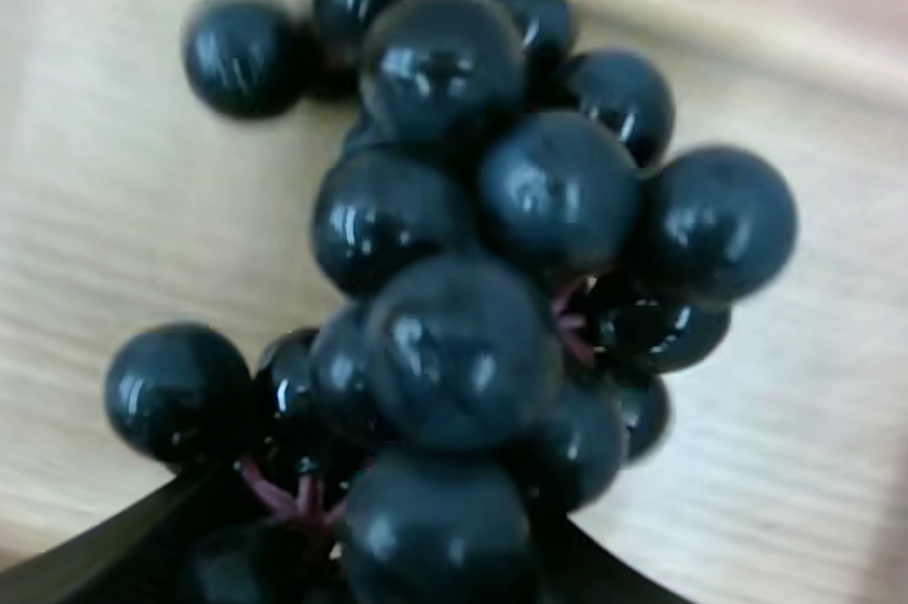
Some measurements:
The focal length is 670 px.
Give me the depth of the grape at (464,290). Roughly 3.3 inches
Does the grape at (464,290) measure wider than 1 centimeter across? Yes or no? Yes
